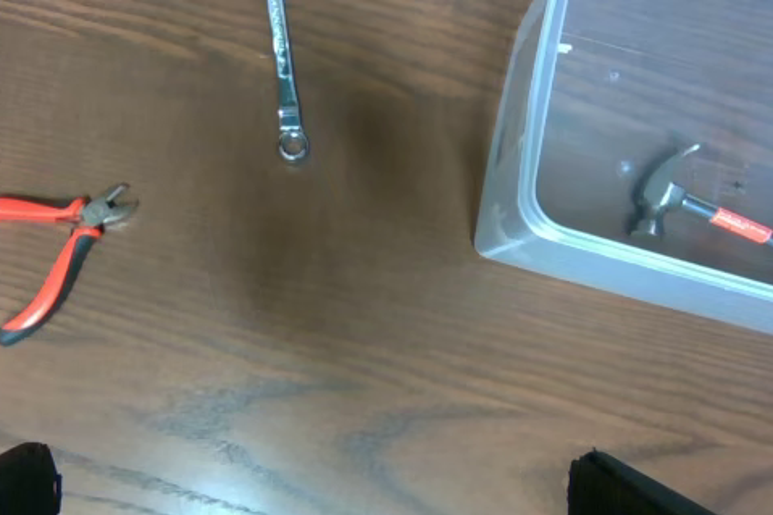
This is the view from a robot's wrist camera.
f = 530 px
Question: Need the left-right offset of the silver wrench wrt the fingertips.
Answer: 1.4 cm left

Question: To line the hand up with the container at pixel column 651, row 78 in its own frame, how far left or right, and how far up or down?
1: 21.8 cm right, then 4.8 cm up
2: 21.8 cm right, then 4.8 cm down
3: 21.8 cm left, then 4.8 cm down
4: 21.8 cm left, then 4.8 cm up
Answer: 1

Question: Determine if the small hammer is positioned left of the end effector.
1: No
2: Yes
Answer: 1

